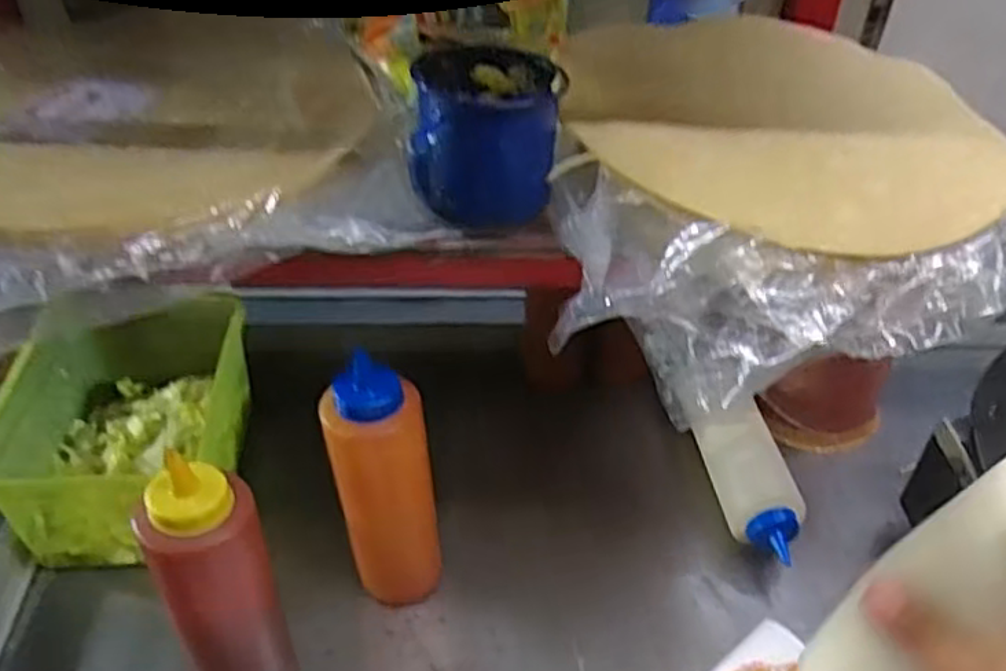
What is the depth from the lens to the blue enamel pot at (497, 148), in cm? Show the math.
Edge pixels: (487, 43), (487, 230)
Physical size parallel to the image plane ≈ 9.4 cm
Size in pixels = 230 - 43 = 187 px
Focal length ≈ 840 px
Distance from the camera = focal length · physical size / size in pixels = 840 · 9.4 / 187 = 42.2 cm
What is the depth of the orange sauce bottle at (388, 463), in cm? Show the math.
Edge pixels: (357, 352), (412, 603)
Physical size parallel to the image plane ≈ 17.0 cm
Size in pixels = √((412 - 357)² + (603 - 352)²) = 257 px
Distance from the camera = focal length · physical size / size in pixels = 840 · 17.0 / 257 = 55.6 cm
